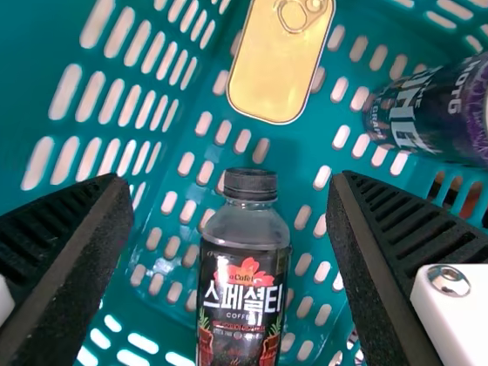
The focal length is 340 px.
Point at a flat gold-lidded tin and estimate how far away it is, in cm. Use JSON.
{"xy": [281, 45], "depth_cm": 23.0}
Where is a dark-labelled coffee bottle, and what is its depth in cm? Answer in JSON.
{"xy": [242, 283], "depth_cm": 22.3}
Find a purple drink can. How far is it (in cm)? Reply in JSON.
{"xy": [453, 110], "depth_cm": 14.7}
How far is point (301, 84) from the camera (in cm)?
23.2
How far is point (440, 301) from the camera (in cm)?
6.1
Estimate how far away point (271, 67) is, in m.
0.231
